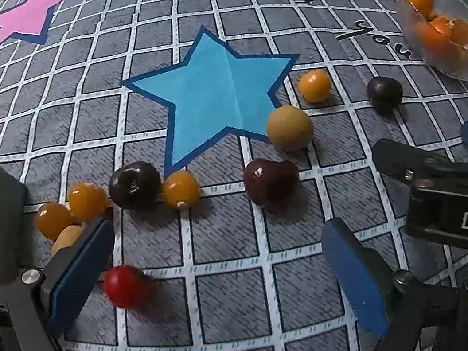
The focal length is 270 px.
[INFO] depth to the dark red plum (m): 0.131
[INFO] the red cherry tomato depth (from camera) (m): 0.108
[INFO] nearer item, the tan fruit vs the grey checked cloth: grey checked cloth
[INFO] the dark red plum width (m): 0.028
